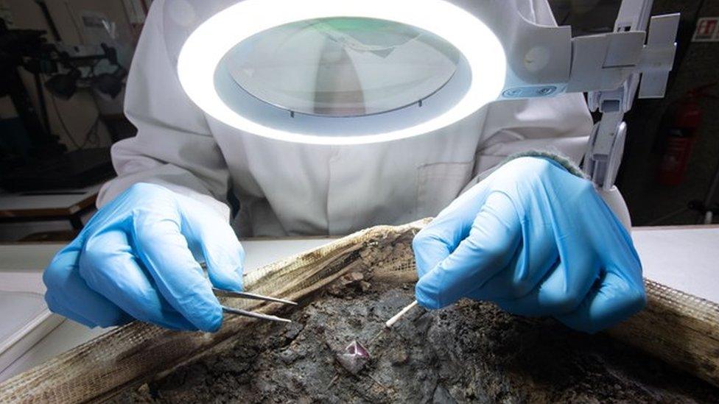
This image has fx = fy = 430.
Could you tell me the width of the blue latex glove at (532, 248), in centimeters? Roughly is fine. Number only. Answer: 9
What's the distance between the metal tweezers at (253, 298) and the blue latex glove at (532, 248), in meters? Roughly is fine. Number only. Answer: 0.17
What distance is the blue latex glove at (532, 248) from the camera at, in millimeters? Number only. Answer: 243
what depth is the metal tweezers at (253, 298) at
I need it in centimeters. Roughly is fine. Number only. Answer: 27
